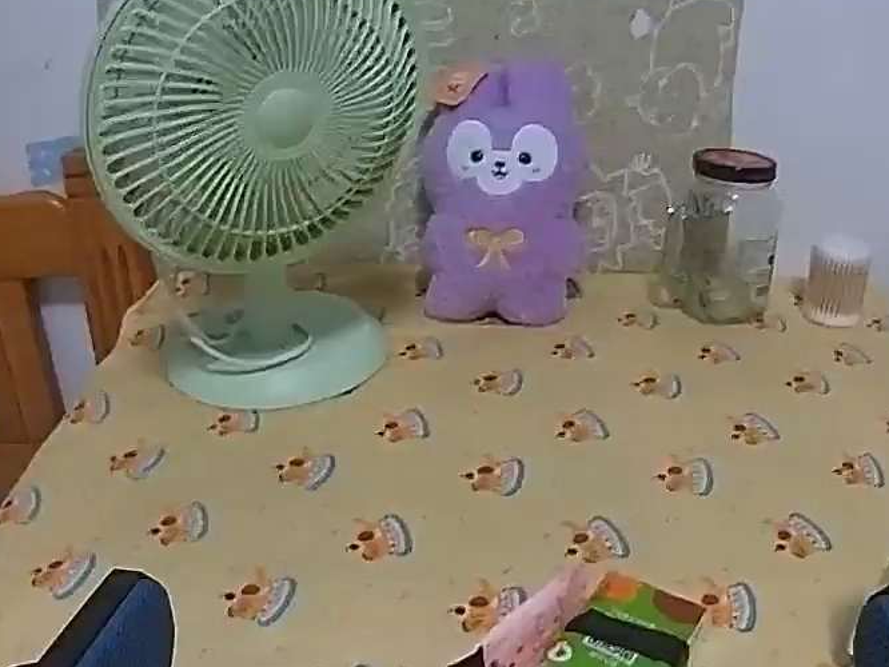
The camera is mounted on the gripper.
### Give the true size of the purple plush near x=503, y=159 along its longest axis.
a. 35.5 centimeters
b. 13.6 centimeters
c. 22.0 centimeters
c.

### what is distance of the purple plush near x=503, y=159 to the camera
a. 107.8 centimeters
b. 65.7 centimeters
b.

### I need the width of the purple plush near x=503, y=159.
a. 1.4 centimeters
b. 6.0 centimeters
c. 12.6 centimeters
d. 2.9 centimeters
c.

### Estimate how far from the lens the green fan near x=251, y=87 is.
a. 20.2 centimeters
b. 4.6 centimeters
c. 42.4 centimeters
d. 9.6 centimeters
c.

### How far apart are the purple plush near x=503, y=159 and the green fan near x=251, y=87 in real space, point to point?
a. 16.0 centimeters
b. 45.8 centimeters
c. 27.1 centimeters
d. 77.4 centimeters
c.

